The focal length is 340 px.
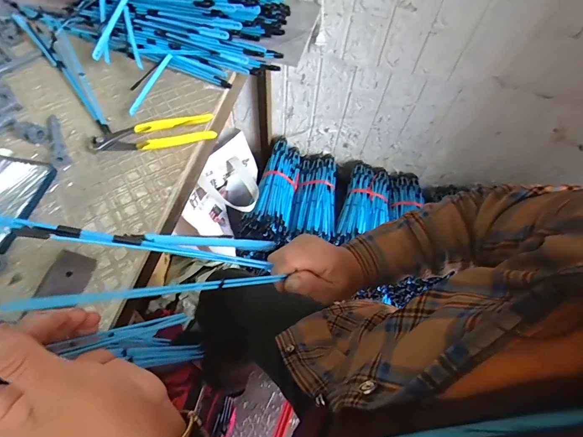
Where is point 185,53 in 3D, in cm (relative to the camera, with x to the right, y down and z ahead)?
(-17.4, -27.0, 54.9)

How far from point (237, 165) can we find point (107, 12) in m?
0.37

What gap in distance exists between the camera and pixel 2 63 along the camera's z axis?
528 mm

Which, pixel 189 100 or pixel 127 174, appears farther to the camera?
pixel 189 100

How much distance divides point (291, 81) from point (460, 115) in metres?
0.41

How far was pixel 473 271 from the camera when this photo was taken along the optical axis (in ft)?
0.92

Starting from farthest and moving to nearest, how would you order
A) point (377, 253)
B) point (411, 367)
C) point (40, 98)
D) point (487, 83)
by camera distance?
point (487, 83) > point (40, 98) > point (377, 253) > point (411, 367)

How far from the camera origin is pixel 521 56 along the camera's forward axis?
0.63 m

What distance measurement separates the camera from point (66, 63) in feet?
1.73

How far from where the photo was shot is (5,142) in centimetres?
45.8

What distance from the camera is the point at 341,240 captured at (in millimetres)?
809

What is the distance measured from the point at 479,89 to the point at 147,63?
2.152ft

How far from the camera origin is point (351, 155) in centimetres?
99.0

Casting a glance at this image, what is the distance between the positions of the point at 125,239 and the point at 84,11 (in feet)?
1.74

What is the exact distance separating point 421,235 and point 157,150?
14.30 inches

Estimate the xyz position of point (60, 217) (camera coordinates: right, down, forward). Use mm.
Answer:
(-283, -1, 410)

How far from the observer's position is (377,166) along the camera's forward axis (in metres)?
1.00

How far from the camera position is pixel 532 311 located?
0.19 meters

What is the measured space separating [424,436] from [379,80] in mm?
723

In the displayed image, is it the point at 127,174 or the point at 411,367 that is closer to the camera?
the point at 411,367

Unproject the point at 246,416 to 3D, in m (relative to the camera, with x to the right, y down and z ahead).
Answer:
(-0.128, 0.564, 0.957)

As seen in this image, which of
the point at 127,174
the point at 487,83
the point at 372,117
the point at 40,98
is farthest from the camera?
the point at 372,117

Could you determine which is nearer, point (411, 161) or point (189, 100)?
point (189, 100)
